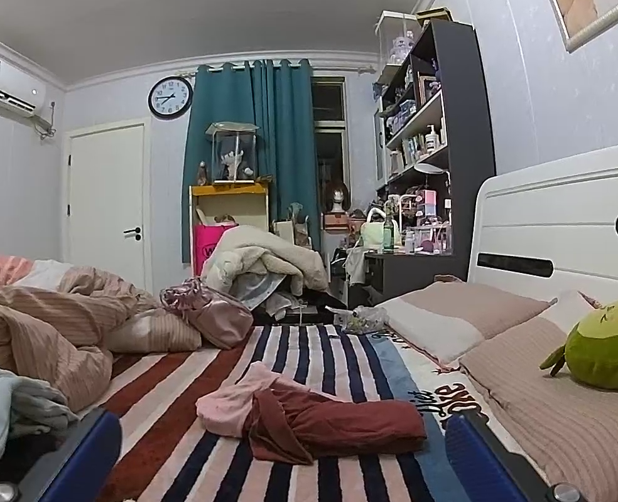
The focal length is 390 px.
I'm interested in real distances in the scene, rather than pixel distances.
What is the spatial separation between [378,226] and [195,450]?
1.835 meters

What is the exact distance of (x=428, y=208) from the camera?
7.502ft

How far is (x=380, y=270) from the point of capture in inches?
67.94

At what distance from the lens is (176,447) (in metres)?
0.562

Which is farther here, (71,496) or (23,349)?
(23,349)

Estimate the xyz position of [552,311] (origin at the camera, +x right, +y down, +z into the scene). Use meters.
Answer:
(0.659, 0.140, 0.877)

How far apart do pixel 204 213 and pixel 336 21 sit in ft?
6.260

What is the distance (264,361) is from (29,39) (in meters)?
3.120

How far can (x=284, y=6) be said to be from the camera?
245.6cm

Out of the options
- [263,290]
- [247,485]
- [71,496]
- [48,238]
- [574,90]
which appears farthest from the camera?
[48,238]

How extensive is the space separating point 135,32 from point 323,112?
1.776 m

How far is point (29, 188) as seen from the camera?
262.9 cm

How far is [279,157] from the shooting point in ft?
10.187

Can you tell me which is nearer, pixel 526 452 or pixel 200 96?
pixel 526 452

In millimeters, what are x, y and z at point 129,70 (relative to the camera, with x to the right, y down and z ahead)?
(-1663, -1791, 3124)

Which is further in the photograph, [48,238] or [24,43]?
[48,238]

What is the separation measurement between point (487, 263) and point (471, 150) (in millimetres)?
558

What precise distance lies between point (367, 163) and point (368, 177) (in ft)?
0.424

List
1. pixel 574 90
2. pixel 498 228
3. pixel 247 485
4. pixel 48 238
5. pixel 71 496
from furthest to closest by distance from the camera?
pixel 48 238 → pixel 498 228 → pixel 574 90 → pixel 247 485 → pixel 71 496

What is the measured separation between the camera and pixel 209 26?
2636 mm

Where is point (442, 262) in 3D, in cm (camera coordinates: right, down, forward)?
(60.6, 4.2, 167.8)

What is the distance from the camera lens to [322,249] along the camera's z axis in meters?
3.193

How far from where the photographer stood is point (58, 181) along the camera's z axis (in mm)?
3093
